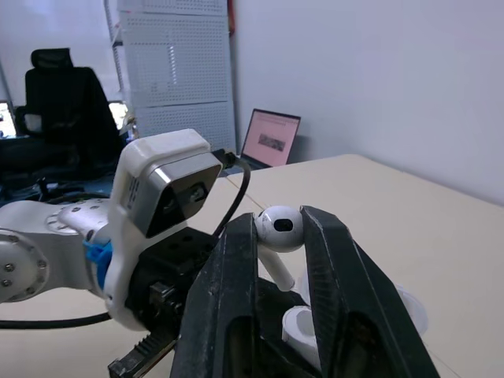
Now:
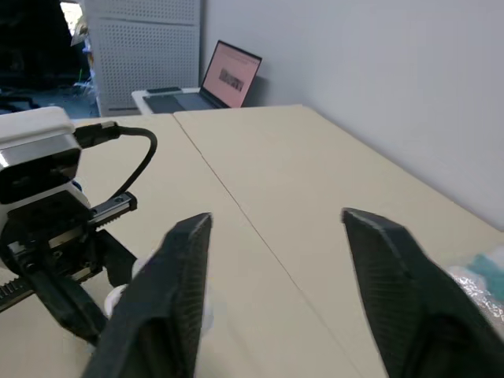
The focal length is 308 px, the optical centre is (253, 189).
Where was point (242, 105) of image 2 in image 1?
[286, 162]
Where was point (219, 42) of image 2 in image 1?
[254, 110]
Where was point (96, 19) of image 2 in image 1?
[142, 109]
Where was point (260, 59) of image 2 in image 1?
[299, 118]
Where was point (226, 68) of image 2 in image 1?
[264, 132]
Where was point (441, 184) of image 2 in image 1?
out of view
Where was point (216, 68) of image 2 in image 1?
[254, 134]
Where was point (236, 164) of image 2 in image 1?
hidden
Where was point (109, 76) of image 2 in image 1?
hidden
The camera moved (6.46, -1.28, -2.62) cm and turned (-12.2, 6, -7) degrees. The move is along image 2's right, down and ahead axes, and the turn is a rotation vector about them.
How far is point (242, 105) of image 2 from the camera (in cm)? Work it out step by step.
Same point in image 1: (286, 162)
Lens distortion: small
Without the rotation = (286, 162) rotated by (12.2, -6, 7) degrees = (262, 97)
Disparity in x = 262 − 242 = 20 px
Pixels from centre = 262 − 253 = 9 px
Depth = (focal length × move right − pixels from centre × move ahead) / disparity = (308 × 6.46 − 9 × (-2.62)) / 20 = (1989.68 − (-23.58)) / 20 = 2013.26 / 20 = 100.7 cm
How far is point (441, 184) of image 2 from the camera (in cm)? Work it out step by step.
Same point in image 1: out of view, so can't triangulate
Depth ≈ 59.3 cm
